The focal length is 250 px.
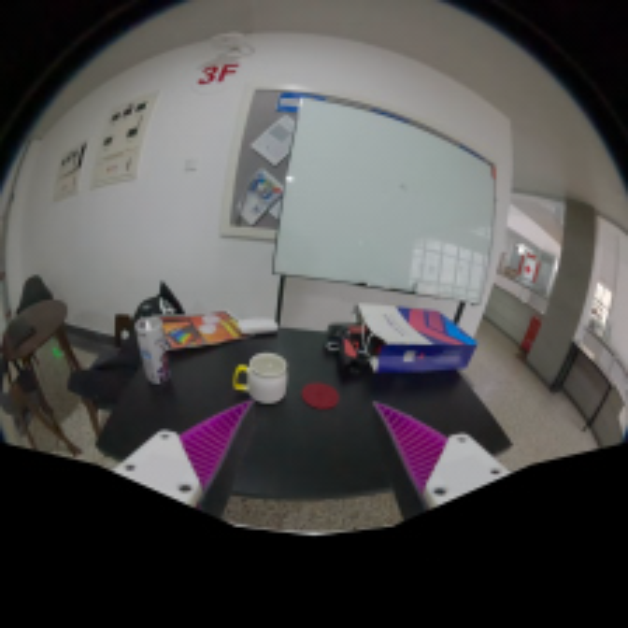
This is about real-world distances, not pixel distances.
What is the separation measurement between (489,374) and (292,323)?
7.524 ft

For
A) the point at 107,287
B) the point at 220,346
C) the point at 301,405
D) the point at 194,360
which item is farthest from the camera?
the point at 107,287

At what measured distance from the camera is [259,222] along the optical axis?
135.7 centimetres

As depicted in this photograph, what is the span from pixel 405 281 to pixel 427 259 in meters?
0.170

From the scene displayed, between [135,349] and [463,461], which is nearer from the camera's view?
[463,461]

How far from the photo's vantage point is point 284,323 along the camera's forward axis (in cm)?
164.7

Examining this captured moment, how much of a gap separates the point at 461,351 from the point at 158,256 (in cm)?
176.3

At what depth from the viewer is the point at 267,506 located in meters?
0.841

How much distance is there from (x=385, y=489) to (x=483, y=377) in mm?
2518

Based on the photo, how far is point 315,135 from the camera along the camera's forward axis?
0.883 meters

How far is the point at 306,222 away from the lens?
3.315ft

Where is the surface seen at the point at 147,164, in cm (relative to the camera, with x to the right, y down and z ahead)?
(-111.4, -99.3, 109.0)

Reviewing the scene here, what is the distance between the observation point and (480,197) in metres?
1.034

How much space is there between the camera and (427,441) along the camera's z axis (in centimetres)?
9.7

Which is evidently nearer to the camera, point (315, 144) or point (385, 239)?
point (315, 144)

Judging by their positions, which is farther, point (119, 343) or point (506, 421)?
point (506, 421)

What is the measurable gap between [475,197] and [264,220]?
123.7 cm

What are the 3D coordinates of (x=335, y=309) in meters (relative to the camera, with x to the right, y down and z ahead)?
(0.137, -0.022, 1.632)

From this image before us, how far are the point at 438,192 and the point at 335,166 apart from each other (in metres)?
0.543

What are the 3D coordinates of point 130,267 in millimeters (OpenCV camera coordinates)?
(-1330, -328, 1373)

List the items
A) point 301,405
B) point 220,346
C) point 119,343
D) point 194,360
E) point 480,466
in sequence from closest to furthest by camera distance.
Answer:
point 480,466, point 301,405, point 194,360, point 220,346, point 119,343

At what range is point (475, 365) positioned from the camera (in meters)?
2.338

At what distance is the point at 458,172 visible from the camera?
98.2 centimetres
